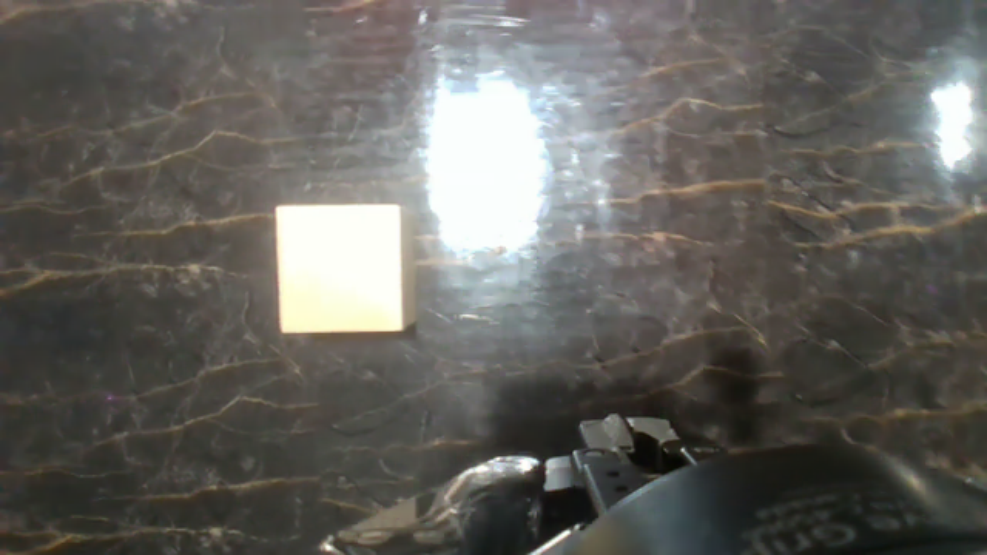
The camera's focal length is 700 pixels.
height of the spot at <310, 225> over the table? Approx. 5.9 centimeters
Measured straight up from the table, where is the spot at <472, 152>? Approx. 0.0 centimeters
